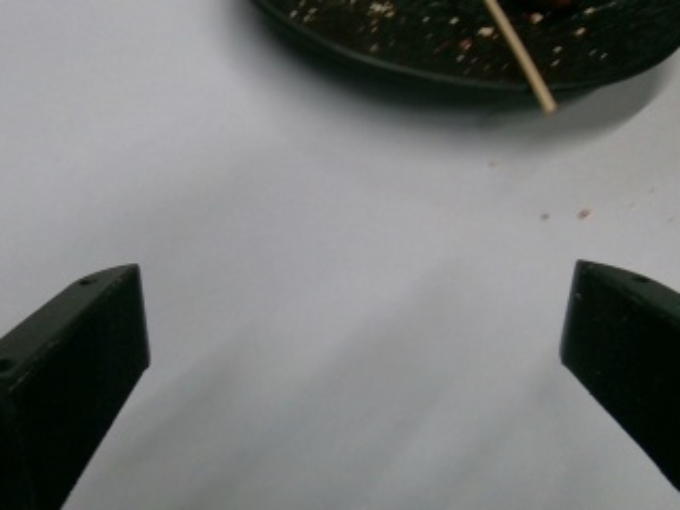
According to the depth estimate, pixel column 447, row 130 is 0.180 metres from the camera.
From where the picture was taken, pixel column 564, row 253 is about 0.154 metres away.
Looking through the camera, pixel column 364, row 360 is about 0.128 metres away.
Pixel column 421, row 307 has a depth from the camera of 0.139 metres.
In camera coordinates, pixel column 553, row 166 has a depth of 0.175 metres.
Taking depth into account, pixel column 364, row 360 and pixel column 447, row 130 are 0.098 metres apart.
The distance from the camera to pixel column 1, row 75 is 0.173 metres.
